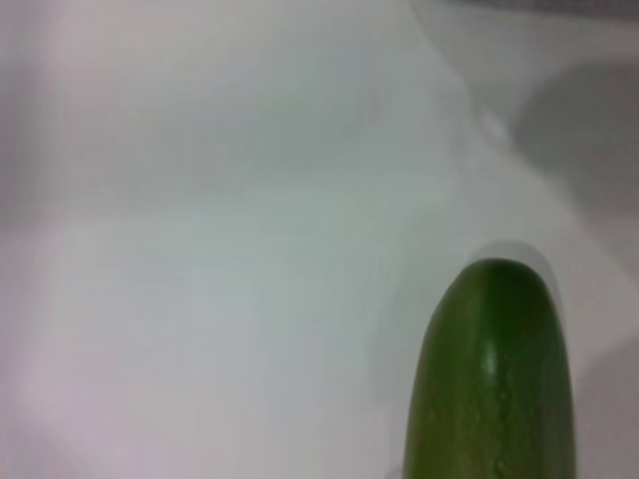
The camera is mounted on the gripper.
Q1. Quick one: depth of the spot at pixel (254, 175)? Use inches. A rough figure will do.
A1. Roughly 9 in.

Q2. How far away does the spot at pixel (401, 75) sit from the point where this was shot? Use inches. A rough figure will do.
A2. Roughly 9 in.

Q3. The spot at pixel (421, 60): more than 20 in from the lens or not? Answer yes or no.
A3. No.

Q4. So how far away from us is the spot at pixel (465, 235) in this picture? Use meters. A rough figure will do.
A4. Roughly 0.22 m.

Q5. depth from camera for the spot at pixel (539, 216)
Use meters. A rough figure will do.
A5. Roughly 0.22 m.

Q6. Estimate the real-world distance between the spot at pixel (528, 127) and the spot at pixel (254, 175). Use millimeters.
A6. Roughly 101 mm.

